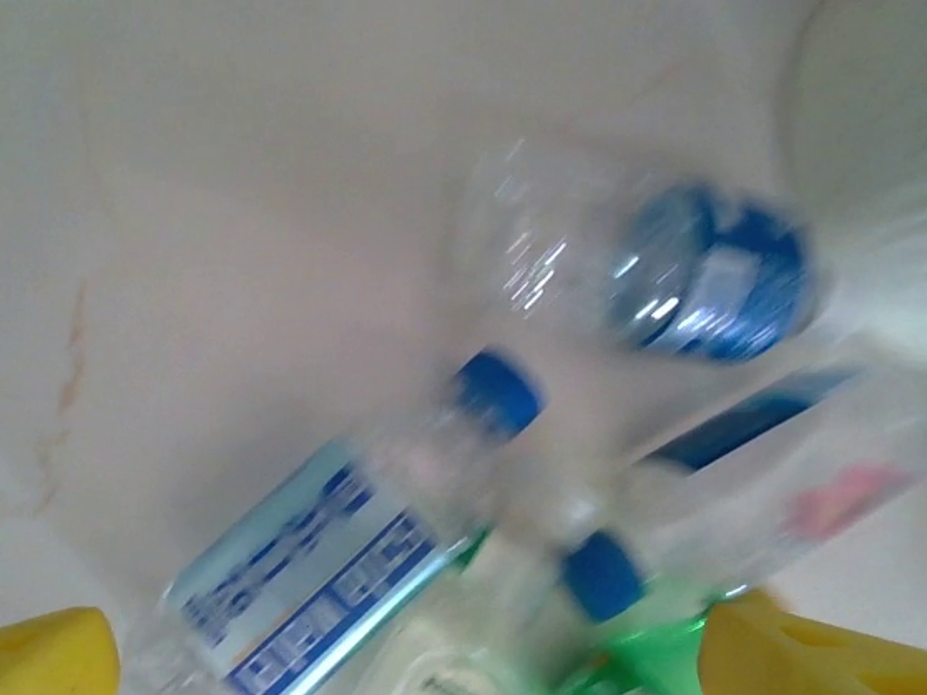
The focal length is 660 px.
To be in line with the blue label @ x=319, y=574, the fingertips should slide 2.6 cm to the left.
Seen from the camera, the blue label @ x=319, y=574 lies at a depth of 20.1 cm.
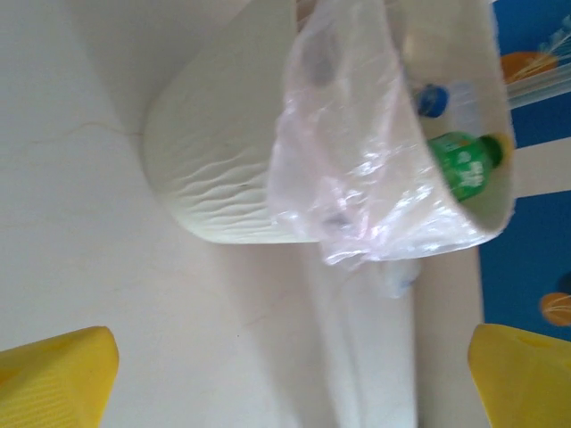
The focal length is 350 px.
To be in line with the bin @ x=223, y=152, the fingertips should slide 5.2 cm to the left.
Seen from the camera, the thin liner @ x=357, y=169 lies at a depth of 18.6 cm.
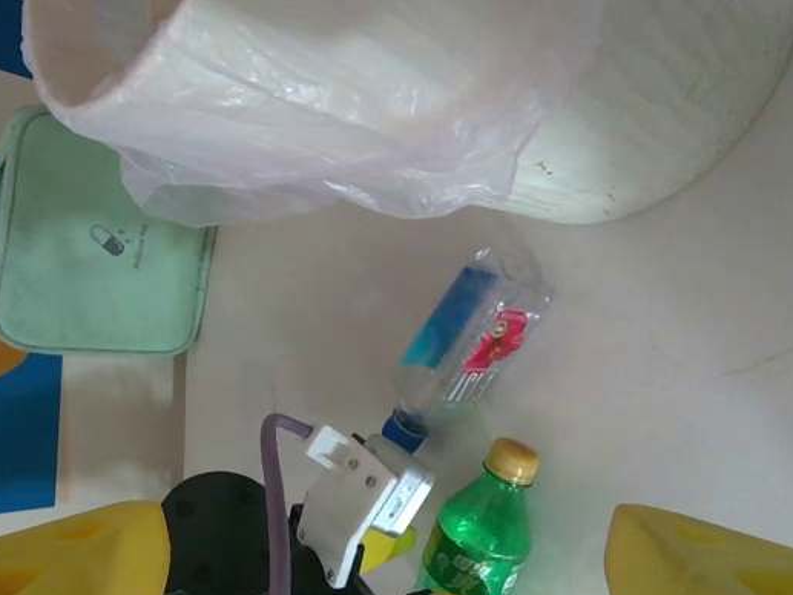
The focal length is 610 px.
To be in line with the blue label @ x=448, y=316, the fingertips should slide 4.1 cm to the right.
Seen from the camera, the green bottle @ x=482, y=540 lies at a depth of 35.9 cm.
